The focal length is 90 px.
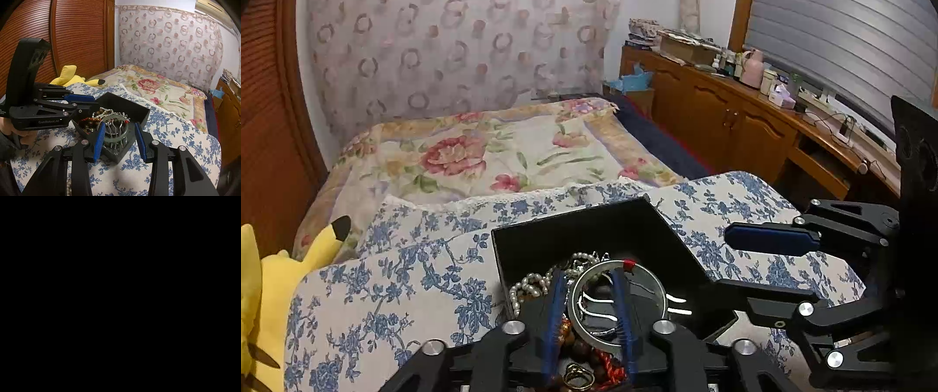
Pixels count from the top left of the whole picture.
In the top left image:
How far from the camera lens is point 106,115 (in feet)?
0.770

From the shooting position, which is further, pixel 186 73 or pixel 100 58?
pixel 186 73

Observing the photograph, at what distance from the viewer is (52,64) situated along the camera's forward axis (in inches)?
25.63

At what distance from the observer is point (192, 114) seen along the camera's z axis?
625 mm

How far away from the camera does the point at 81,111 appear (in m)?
0.130

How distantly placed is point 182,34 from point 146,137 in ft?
6.502

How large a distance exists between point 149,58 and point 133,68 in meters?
0.776

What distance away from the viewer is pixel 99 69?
1199mm

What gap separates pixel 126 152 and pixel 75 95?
0.497ft

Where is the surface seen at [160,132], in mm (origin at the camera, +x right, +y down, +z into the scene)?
(104, 79, 215)

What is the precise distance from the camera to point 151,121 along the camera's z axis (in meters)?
0.244

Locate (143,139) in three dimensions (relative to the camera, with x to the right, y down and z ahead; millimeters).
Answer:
(23, 38, 84)

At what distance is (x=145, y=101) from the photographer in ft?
2.392

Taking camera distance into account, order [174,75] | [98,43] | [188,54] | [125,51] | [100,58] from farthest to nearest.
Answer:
[125,51]
[174,75]
[188,54]
[100,58]
[98,43]

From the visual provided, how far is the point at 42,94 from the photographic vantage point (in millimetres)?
117

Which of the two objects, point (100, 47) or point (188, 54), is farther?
point (188, 54)

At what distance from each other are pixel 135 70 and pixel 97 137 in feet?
4.147
